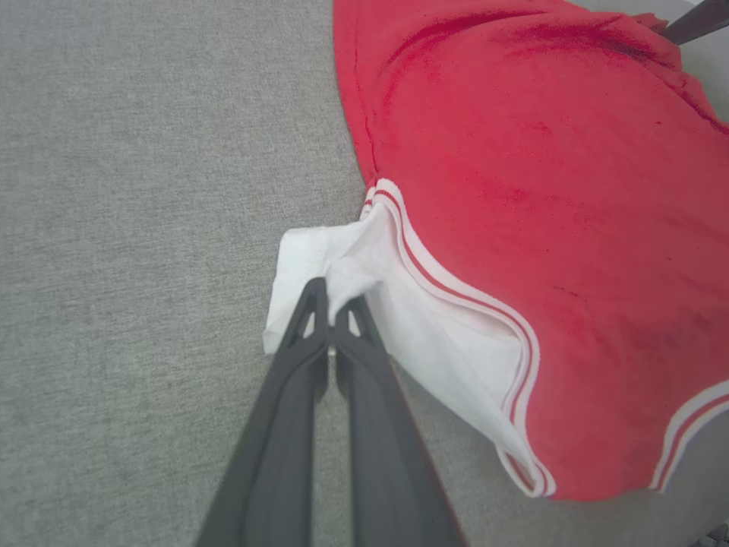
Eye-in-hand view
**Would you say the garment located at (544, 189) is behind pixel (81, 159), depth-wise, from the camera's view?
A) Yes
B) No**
A

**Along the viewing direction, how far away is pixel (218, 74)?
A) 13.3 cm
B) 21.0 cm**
B

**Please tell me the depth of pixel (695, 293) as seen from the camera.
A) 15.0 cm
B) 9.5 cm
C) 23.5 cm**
C

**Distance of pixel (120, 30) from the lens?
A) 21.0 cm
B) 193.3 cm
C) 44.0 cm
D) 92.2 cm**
A

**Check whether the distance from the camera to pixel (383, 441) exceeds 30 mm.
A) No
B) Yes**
B

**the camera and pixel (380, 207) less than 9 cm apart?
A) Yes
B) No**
B

